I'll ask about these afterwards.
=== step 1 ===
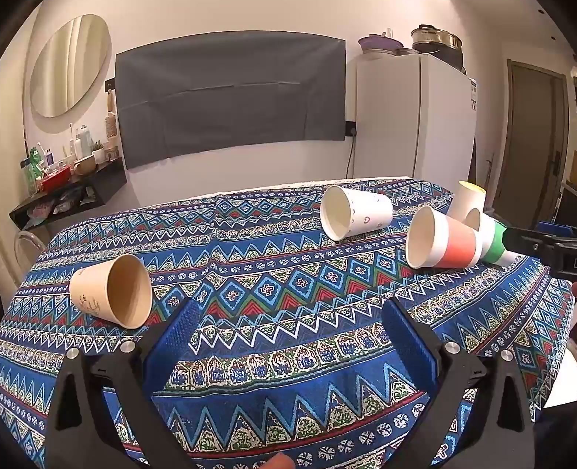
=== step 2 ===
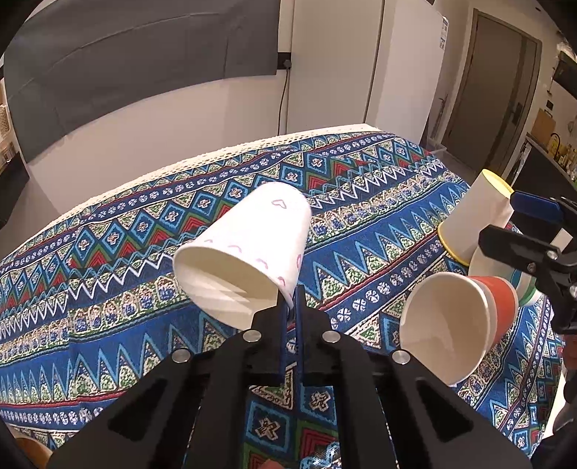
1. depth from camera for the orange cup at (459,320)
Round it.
~10 centimetres
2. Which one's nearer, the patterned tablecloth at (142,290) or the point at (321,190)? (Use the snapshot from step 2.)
the patterned tablecloth at (142,290)
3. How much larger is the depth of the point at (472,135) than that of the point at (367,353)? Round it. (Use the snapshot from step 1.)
~64 centimetres
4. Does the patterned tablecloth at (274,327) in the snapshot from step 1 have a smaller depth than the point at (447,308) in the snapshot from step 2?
nope
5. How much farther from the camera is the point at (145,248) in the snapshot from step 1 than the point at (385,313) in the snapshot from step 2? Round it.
14 centimetres
